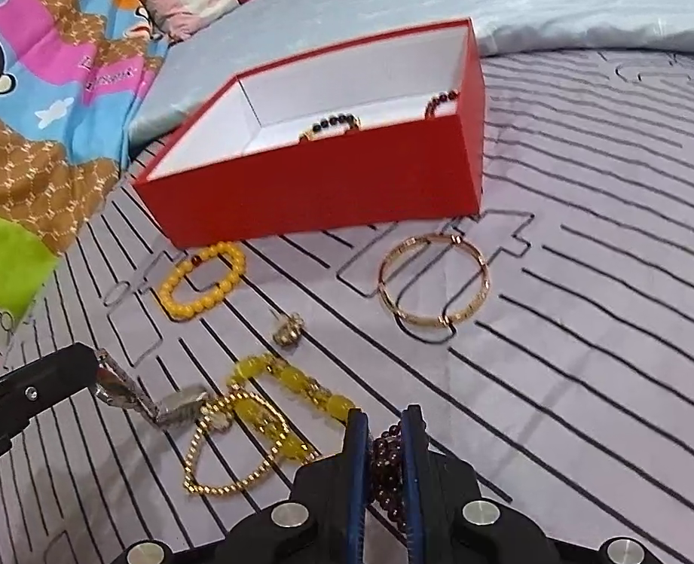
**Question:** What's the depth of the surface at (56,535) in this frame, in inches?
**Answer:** Relative to the camera, the surface at (56,535) sits at a depth of 8.0 in.

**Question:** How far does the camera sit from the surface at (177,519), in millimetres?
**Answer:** The surface at (177,519) lies at roughly 191 mm from the camera.

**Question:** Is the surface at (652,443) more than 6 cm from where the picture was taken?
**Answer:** Yes.

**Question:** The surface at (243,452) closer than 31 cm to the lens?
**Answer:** Yes.

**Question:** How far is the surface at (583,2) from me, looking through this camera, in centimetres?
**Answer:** Measured from the camera, the surface at (583,2) is 38.6 cm away.

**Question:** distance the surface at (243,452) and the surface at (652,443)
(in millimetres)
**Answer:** Between the surface at (243,452) and the surface at (652,443), the distance is 177 mm.

